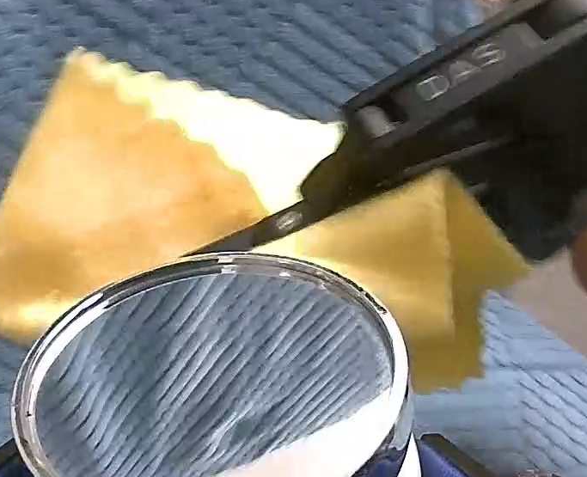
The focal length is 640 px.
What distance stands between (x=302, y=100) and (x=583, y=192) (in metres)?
0.180

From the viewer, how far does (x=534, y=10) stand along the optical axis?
14.0 centimetres

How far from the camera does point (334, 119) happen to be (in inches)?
13.24

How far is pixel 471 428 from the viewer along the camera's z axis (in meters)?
0.259

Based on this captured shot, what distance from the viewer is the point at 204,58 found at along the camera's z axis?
0.981ft

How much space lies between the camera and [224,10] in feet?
0.975

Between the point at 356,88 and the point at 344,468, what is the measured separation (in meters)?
0.270

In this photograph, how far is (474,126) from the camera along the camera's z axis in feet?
0.481

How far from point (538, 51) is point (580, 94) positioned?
20mm

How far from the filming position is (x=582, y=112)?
0.152 m

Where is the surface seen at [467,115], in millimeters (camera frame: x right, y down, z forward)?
(40, -28, 143)

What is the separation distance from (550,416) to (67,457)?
0.223 metres

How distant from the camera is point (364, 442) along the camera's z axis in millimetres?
96

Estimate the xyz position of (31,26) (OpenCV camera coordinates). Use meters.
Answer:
(-0.113, -0.096, 0.256)

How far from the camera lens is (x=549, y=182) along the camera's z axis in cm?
17.3

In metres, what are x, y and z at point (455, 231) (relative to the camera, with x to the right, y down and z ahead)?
(0.040, -0.002, 0.155)
